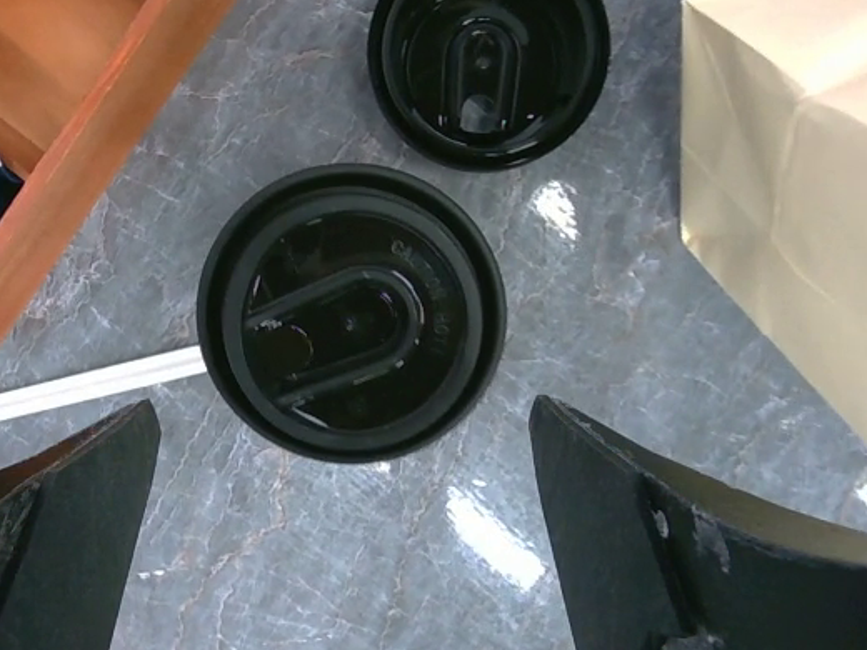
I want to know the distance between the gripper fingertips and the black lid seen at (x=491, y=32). 18.5 centimeters.
